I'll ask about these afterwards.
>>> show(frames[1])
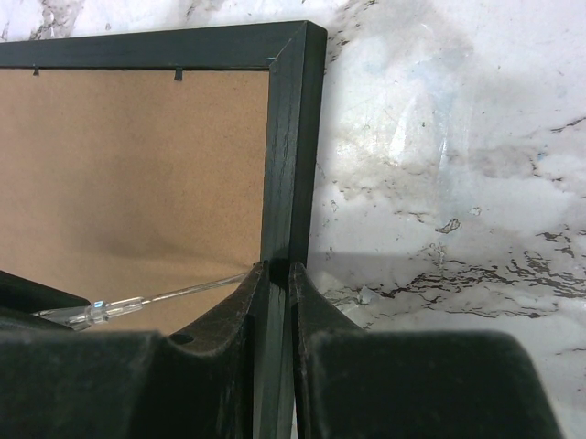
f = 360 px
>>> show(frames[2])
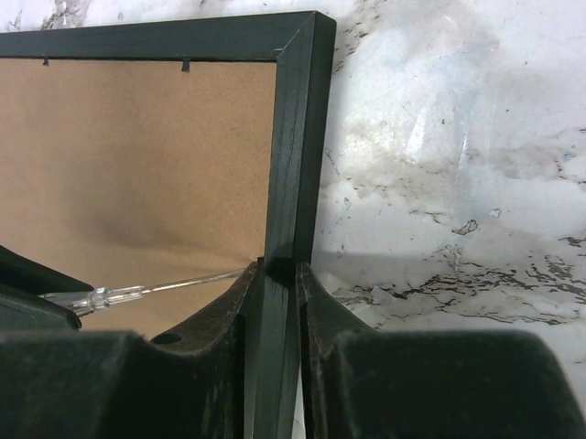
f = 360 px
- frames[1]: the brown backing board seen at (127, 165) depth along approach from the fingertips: 7.4cm
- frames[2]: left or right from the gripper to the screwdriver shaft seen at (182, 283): Left
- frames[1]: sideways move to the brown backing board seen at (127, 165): Left: 8.9cm
